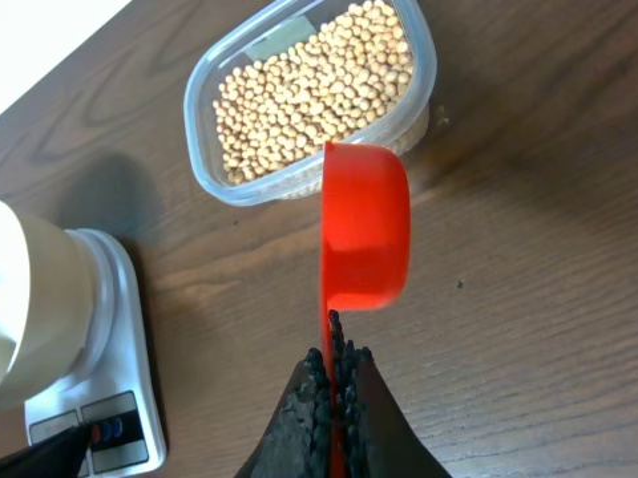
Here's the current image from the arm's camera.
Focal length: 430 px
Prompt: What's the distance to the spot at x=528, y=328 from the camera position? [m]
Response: I'd estimate 0.238 m.

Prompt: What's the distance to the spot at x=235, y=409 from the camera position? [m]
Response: I'd estimate 0.318 m.

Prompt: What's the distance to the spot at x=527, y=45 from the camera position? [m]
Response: I'd estimate 0.264 m.

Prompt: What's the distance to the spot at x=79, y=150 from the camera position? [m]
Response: I'd estimate 0.467 m.

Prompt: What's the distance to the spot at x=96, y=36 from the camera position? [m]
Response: I'd estimate 0.488 m.

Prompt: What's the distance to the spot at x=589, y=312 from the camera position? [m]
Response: I'd estimate 0.225 m.

